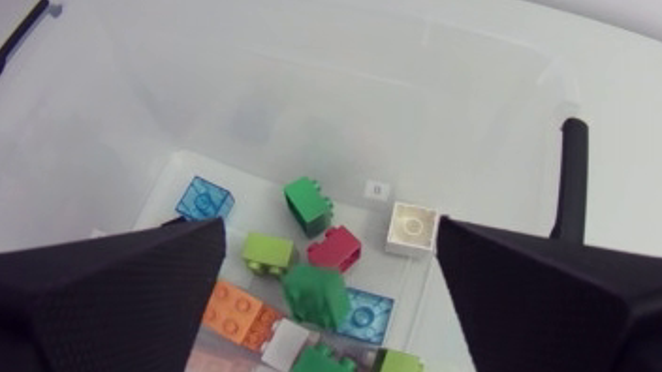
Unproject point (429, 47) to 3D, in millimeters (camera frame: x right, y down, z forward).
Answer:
(45, -62, 183)

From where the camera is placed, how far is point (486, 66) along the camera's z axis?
181 mm

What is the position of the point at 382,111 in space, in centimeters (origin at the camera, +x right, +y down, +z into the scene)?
(2.8, -4.0, 23.0)

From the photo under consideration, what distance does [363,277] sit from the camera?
30.3 cm

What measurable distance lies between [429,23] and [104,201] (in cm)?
25.2

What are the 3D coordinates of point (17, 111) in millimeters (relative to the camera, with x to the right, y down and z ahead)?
(-177, -34, 192)

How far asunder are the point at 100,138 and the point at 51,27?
0.088 meters

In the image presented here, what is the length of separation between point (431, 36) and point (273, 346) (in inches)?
7.84

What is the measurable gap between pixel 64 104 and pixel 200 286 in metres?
0.197

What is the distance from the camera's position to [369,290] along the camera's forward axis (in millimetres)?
300

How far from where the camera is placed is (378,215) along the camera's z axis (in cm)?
32.2

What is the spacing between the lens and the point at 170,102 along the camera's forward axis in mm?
296

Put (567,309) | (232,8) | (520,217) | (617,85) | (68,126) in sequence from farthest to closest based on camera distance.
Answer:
(617,85)
(68,126)
(232,8)
(520,217)
(567,309)

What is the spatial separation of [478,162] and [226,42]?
0.520ft

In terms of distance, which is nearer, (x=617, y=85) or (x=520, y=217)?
(x=520, y=217)

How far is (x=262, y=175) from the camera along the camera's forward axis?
33.6 centimetres

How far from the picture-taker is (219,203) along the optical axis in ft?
1.002

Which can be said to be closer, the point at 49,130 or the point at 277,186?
the point at 49,130

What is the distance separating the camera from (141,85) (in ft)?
0.932

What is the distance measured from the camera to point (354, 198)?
0.317 metres

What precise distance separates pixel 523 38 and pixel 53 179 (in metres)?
0.438

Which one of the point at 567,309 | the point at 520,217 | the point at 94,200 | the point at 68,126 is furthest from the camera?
the point at 94,200

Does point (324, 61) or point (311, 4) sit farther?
point (324, 61)
